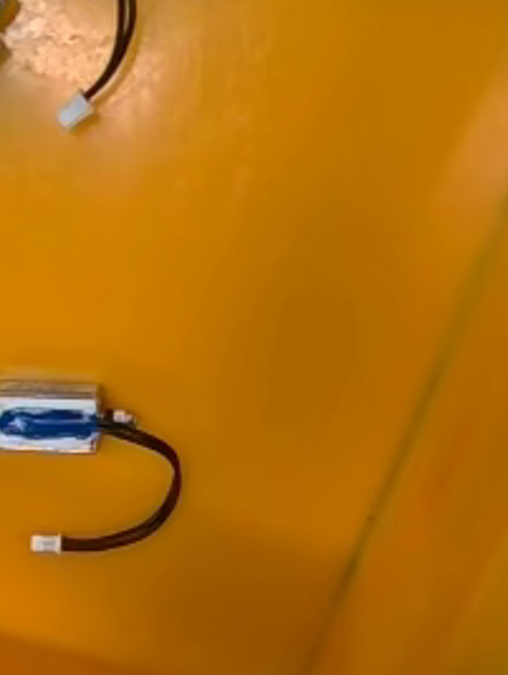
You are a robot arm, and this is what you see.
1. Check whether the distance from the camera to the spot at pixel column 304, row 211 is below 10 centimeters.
no
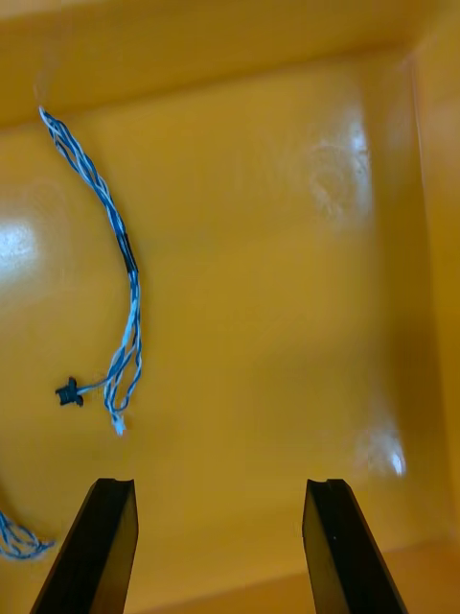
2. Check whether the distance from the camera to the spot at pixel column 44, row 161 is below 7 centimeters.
no
